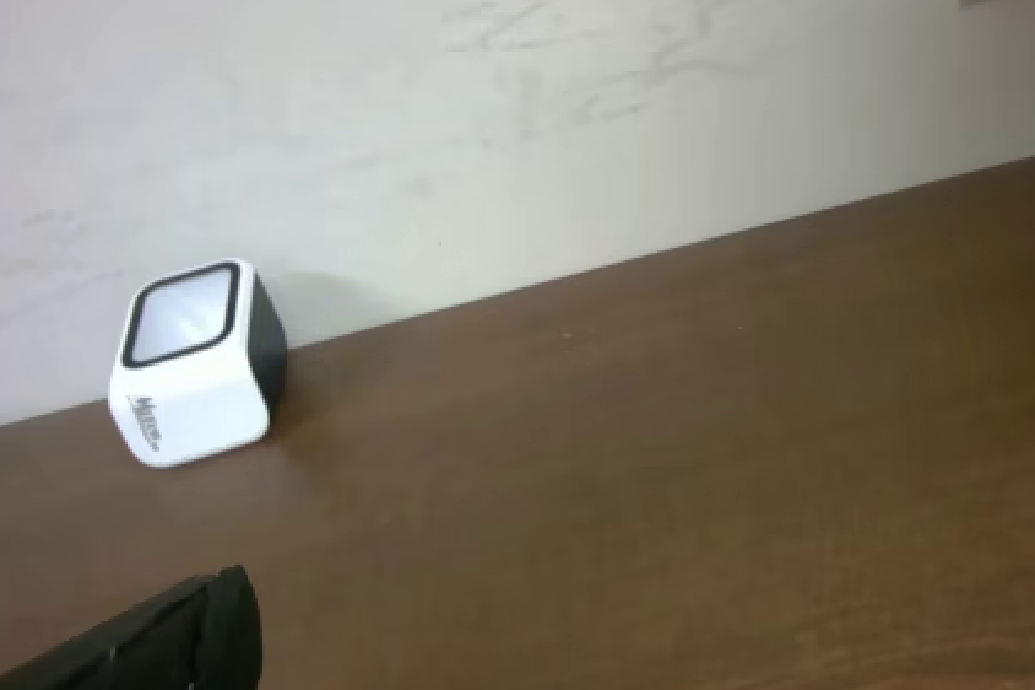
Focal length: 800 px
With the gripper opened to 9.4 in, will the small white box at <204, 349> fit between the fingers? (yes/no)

yes

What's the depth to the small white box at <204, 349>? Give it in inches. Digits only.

19.7

